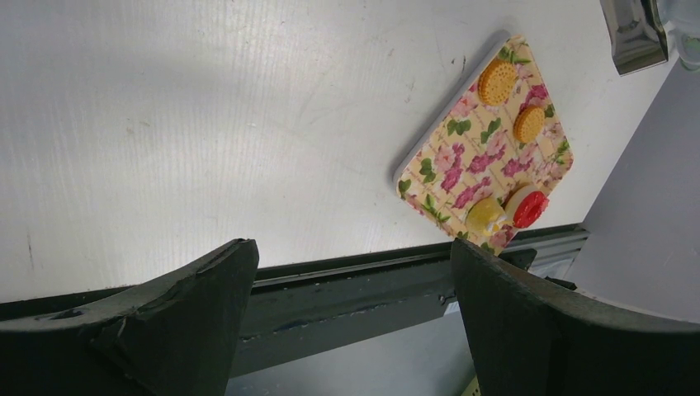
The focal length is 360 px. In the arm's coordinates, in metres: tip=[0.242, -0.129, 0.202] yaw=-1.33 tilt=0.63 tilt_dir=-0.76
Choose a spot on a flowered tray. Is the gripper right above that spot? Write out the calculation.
Flowered tray: at (467, 164)
Going straight down, the gripper lands at: (233, 122)
Offset right in the picture ≈ 0.270 m
Offset up in the picture ≈ -0.099 m
Picture right, in the arm's axes = (cos(yaw), sin(yaw)) = (cos(-1.33), sin(-1.33)) = (0.238, -0.971)
Picture up, in the arm's axes = (-sin(yaw), cos(yaw)) = (0.971, 0.238)
Move = offset right × picture right + offset up × picture up = 0.270 × (0.238, -0.971) + (-0.099) × (0.971, 0.238) = (-0.032, -0.286) m
Goal = tip + move = (0.242, -0.129) + (-0.032, -0.286) = (0.210, -0.415) m
Length of the move = √((-0.032)² + (-0.286)²) = 0.288 m
Lined up (within 0.02 m)? 0.288 ≥ 0.02, so no
